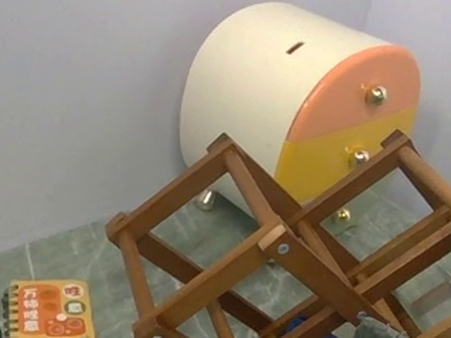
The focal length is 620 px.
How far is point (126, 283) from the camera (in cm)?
67.7
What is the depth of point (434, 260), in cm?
44.6
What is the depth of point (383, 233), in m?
0.809
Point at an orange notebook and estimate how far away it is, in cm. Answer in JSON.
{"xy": [50, 320], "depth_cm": 60.9}
